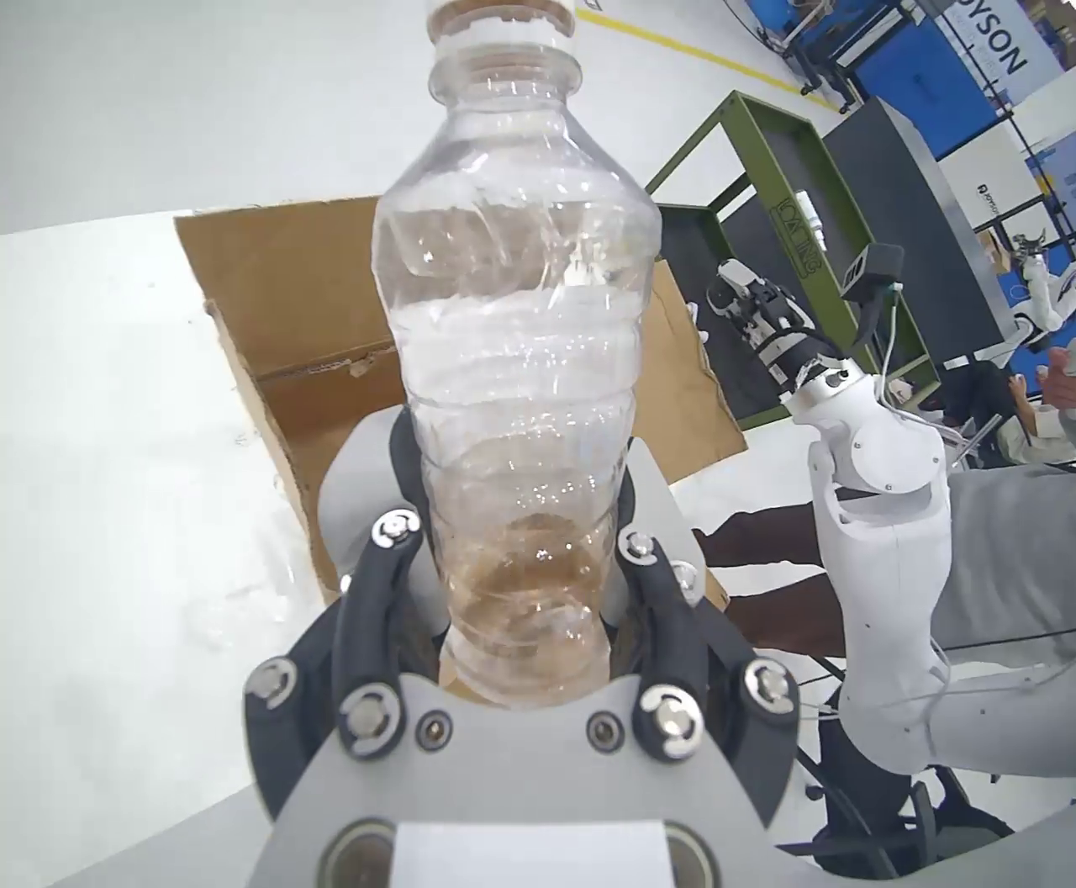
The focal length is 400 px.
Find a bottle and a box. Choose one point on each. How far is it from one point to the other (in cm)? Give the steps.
Bottle: pixel (514, 251), depth ≈ 7.8 cm
Box: pixel (286, 278), depth ≈ 24.2 cm
Difference in the image plane ≈ 15.9 cm
Depth difference = 24.2 - 7.8 = 16.4 cm
Distance = √(difference in the image plane² + depth difference²) = √(15.9² + 16.4²) = 22.8 cm
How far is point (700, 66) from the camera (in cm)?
254.4
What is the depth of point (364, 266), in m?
0.270
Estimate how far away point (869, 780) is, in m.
0.907
